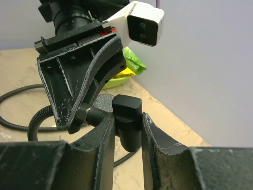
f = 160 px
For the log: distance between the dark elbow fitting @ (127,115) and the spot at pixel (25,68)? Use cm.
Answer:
Around 59.7 cm.
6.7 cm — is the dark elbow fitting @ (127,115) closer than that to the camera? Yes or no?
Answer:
No.
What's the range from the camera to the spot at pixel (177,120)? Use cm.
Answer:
Around 81.0 cm.
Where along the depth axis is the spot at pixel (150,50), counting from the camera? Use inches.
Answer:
Close to 31.4 in.
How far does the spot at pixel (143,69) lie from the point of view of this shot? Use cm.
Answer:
The spot at pixel (143,69) sits about 74.4 cm away.
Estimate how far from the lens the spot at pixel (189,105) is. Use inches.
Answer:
Roughly 31.2 in from the viewpoint.
